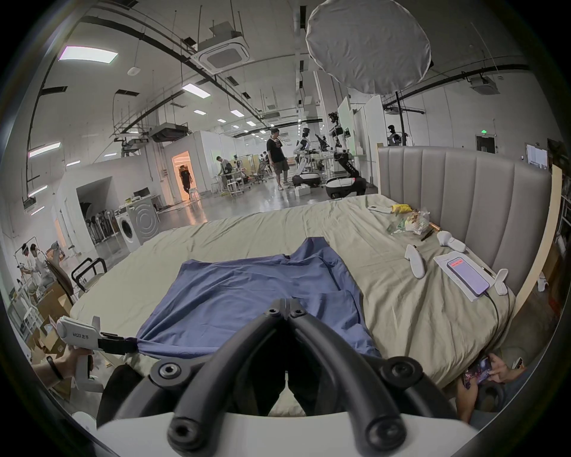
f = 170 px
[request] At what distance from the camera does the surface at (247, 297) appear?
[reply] Somewhere near 45 centimeters.
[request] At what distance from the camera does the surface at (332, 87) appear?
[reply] Somewhere near 441 centimeters.
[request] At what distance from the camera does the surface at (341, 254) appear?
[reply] Somewhere near 56 centimeters.
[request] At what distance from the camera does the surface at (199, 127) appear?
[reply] Somewhere near 629 centimeters.
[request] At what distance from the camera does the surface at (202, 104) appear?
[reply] Somewhere near 571 centimeters.
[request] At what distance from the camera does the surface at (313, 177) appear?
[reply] Somewhere near 401 centimeters.
